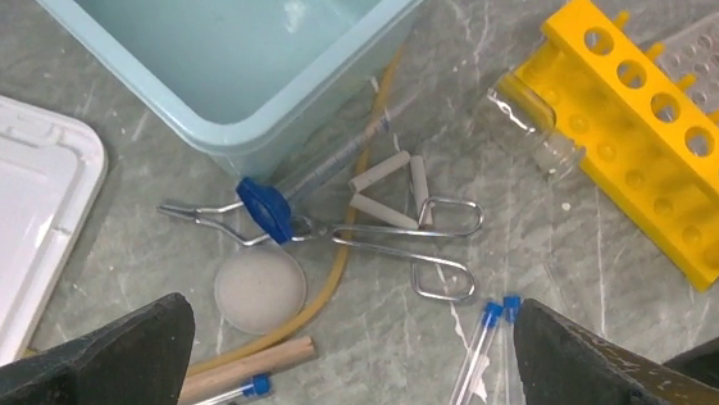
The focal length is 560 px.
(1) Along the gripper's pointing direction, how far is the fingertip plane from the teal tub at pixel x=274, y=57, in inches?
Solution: 12.2 in.
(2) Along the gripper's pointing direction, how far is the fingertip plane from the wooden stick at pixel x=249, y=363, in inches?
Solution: 3.6 in.
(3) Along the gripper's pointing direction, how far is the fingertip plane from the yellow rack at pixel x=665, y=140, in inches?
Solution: 8.0 in.
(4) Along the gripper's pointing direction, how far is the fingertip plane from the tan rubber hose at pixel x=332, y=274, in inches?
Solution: 6.1 in.
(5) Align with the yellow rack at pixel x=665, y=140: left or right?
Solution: It's right for the yellow rack at pixel x=665, y=140.
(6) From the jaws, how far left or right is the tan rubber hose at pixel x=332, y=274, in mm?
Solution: Close to 26 mm left.
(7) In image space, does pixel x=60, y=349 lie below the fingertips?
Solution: Yes.
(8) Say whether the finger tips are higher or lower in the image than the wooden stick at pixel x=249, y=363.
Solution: The finger tips are higher in the image.
